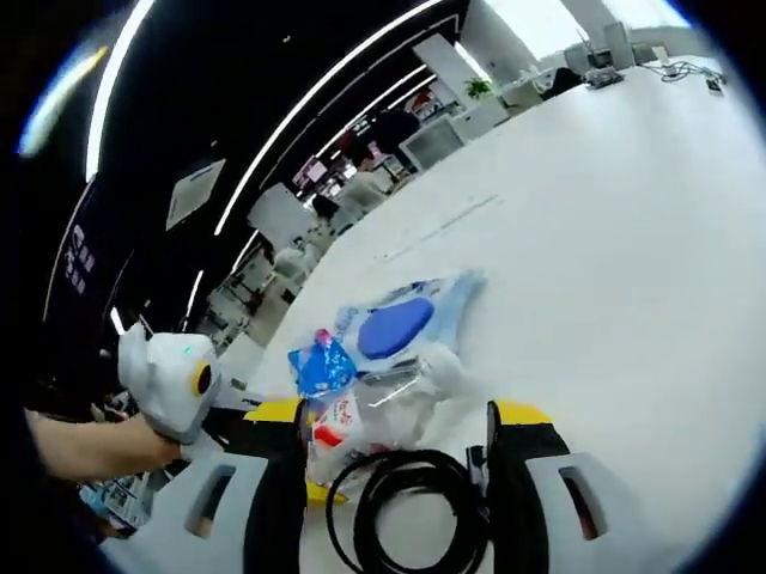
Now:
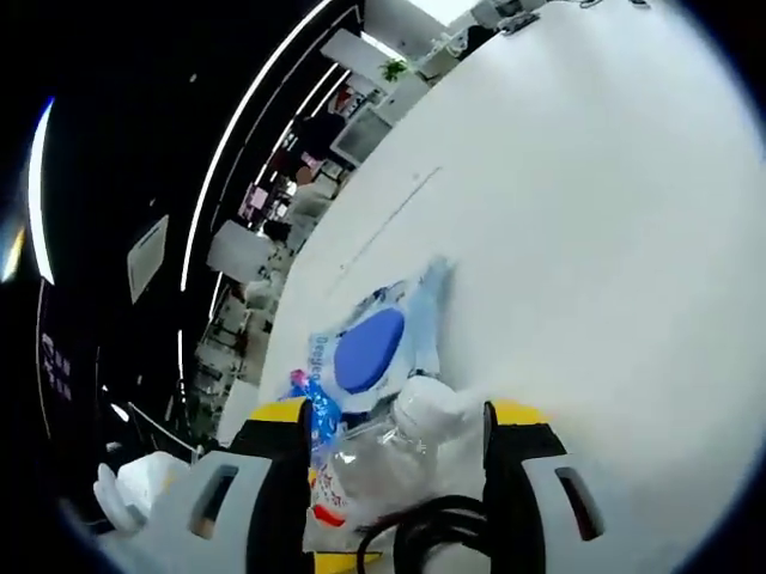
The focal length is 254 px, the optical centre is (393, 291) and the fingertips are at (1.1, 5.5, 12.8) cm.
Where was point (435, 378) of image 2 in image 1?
[454, 353]
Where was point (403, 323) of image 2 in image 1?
[432, 312]
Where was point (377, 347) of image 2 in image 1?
[403, 326]
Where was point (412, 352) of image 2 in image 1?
[434, 335]
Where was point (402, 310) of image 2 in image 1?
[434, 302]
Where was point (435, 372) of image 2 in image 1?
[454, 350]
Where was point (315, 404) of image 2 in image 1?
[332, 360]
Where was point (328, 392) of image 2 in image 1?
[348, 353]
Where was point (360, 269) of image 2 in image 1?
[399, 264]
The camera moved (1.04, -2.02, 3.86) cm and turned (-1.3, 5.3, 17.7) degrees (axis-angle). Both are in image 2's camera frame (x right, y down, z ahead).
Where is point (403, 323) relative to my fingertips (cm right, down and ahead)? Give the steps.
In image 1: (432, 312)
Lens distortion: small
Without the rotation = (432, 312) rotated by (1.3, -5.3, -17.7) degrees = (412, 297)
Shift in y = 297 - 323 = -26 px
Pixels from centre = 297 - 291 = 6 px
Depth = (focal length * move down - pixels from centre * move ahead) / shift = (254 * (-2.02) - 6 * 3.86) / (-26) = (-513.08 - 23.16) / (-26) = -536.24 / (-26) = 20.6 cm
Right of the camera = (x - centre x) * depth / focal length = (403 - 393) * 20.6 / 254 = 0.8 cm
Down from the camera = (y - centre y) * depth / focal length = (323 - 291) * 20.6 / 254 = 2.6 cm
Offset = (right, down, depth) - fingertips = (0.8, 2.6, 20.6) - (1.1, 5.5, 12.8) = (-0.3, -2.9, 7.8) cm
If I closed now, would that point be between the fingertips? no
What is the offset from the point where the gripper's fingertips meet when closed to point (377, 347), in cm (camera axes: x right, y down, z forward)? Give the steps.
In image 1: (403, 326)
Lens distortion: small
Without the rotation = (403, 326) rotated by (1.3, -5.3, -17.7) degrees = (389, 319)
Shift in y = 319 - 347 = -28 px
Pixels from centre = 319 - 291 = 28 px
Depth = (focal length * move down - pixels from centre * move ahead) / shift = (254 * (-2.02) - 28 * 3.86) / (-28) = (-513.08 - 108.08) / (-28) = -621.16 / (-28) = 22.2 cm
Right of the camera = (x - centre x) * depth / focal length = (377 - 393) * 22.2 / 254 = -1.4 cm
Down from the camera = (y - centre y) * depth / focal length = (347 - 291) * 22.2 / 254 = 4.9 cm
Offset = (right, down, depth) - fingertips = (-1.4, 4.9, 22.2) - (1.1, 5.5, 12.8) = (-2.5, -0.6, 9.4) cm
If I closed now, would that point be between the fingertips? no
